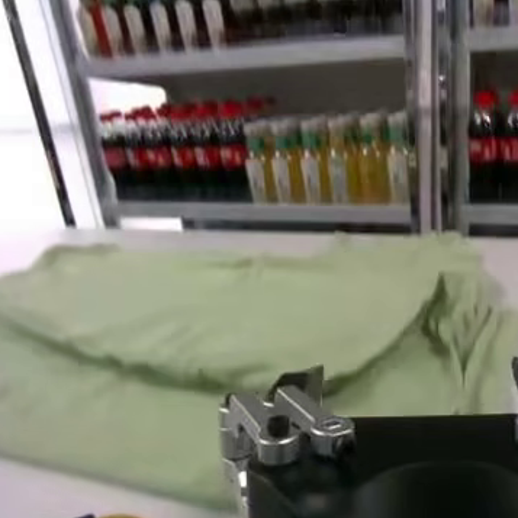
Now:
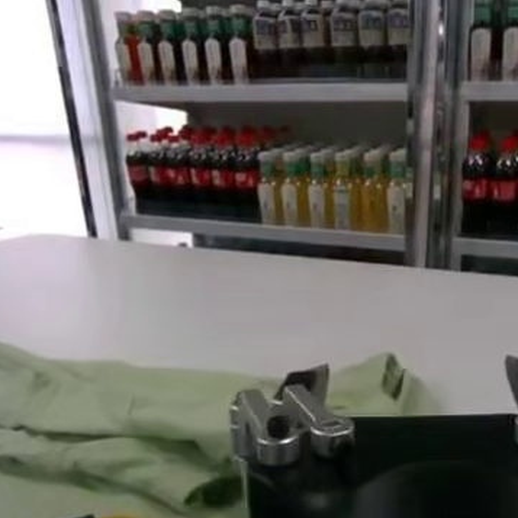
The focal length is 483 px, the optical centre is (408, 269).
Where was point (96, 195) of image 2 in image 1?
[74, 183]
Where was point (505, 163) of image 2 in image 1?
[516, 118]
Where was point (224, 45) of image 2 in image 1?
[197, 7]
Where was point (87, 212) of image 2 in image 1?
[63, 203]
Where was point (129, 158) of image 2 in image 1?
[105, 141]
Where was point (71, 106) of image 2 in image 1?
[34, 87]
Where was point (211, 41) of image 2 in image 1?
[182, 3]
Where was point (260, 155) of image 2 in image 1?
[246, 129]
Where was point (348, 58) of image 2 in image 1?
[336, 13]
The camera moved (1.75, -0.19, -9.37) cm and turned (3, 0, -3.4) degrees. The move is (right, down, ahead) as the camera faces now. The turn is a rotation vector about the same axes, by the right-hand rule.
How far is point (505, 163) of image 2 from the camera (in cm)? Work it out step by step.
Match in image 1: (516, 118)
Lens distortion: small
Corrected for the turn = (516, 118) rotated by (-3, 0, 3.4) degrees = (522, 152)
Disparity in x = 522 - 505 = 17 px
Pixels from centre = 522 - 408 = 114 px
Depth = (focal length * move right - pixels from centre * move ahead) / disparity = (483 * 1.75 - 114 * (-9.37)) / 17 = (845.25 - (-1068.18)) / 17 = 1913.43 / 17 = 112.6 cm
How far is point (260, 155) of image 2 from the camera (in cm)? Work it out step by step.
Match in image 1: (246, 129)
Lens distortion: small
Corrected for the turn = (246, 129) rotated by (-3, 0, 3.4) degrees = (256, 147)
Disparity in y = 147 - 155 = -8 px, too small to triangulate
Depth ≈ 126.6 cm
